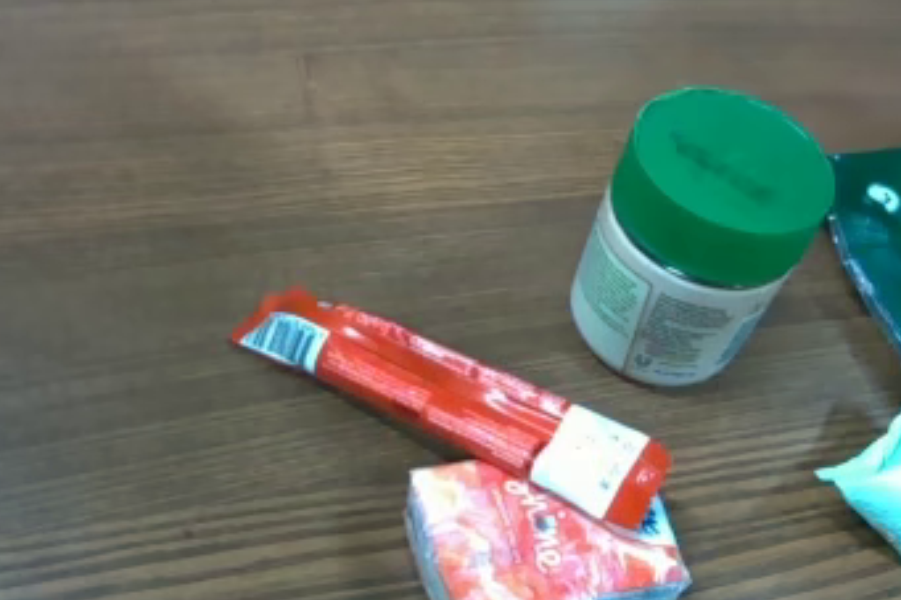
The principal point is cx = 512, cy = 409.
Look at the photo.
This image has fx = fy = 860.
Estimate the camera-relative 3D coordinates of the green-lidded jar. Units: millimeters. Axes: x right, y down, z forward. (63, -65, 254)
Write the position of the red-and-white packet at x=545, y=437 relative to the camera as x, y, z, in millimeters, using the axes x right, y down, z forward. (10, 8, 252)
